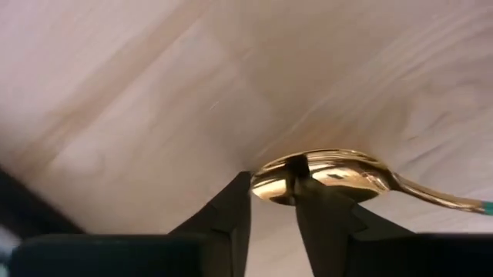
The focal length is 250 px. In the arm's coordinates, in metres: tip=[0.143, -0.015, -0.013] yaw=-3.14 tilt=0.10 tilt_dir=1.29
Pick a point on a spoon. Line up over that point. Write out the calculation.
Spoon: at (339, 173)
Where the gripper would land: (271, 184)
Error right in the image ≈ 0.026 m
Error up in the image ≈ 0.010 m
Image right, in the arm's axes = (cos(yaw), sin(yaw)) = (cos(-3.14), sin(-3.14)) = (-1.000, -0.002)
Image up, in the arm's axes = (-sin(yaw), cos(yaw)) = (0.002, -1.000)
Move = error right · image right + error up · image up = 0.026 · (-1.000, -0.002) + 0.010 · (0.002, -1.000) = (-0.026, -0.010) m
New position = tip + move = (0.143, -0.015) + (-0.026, -0.010) = (0.117, -0.025) m
Length of the move = √((-0.026)² + (-0.010)²) = 0.028 m
Lined up to begin with (within 0.02 m)? 0.028 ≥ 0.02, so no
